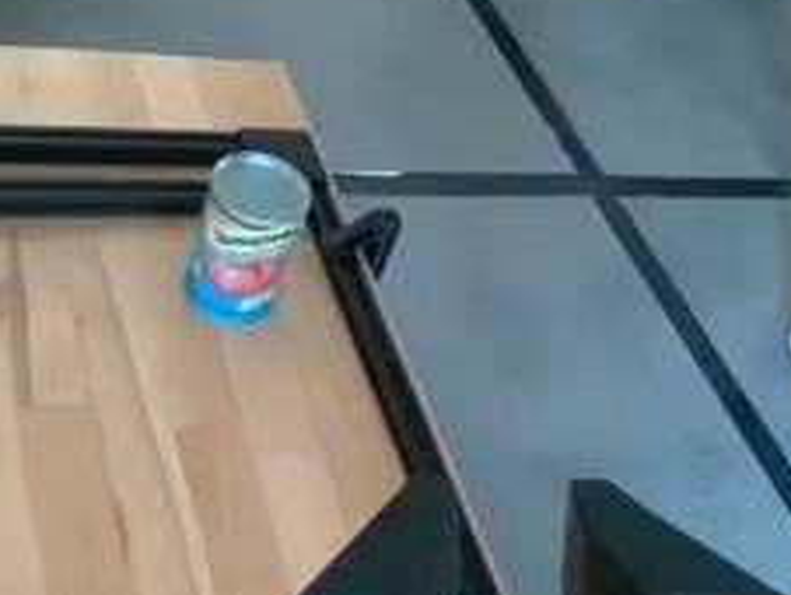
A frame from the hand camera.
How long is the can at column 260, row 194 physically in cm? 11.5 cm
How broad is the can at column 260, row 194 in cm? 6.2 cm
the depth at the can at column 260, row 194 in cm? 75.1 cm
